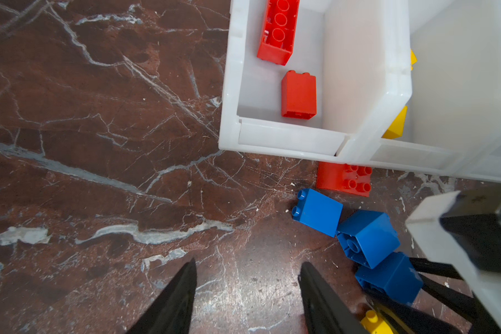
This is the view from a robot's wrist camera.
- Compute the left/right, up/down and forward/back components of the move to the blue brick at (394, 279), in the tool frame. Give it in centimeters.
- The gripper should go 13.3 centimeters right, 7.3 centimeters down and 4.6 centimeters forward.
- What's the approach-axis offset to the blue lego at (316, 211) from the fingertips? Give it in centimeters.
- That'd be 8.0 centimeters.
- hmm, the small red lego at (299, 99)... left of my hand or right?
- Right, I think.
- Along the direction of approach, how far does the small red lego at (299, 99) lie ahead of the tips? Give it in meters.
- The small red lego at (299, 99): 0.132 meters.
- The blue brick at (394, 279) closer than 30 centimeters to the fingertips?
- Yes.
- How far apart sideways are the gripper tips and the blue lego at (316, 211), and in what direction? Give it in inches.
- About 2.6 inches right.
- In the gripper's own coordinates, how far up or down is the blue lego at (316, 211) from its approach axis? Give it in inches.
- For the arm to point straight at the blue lego at (316, 211), its up/down shift in the end effector's frame is 1.2 inches down.
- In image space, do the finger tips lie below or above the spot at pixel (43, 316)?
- In the image, the finger tips are above the spot at pixel (43, 316).
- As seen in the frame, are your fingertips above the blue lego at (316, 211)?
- No.
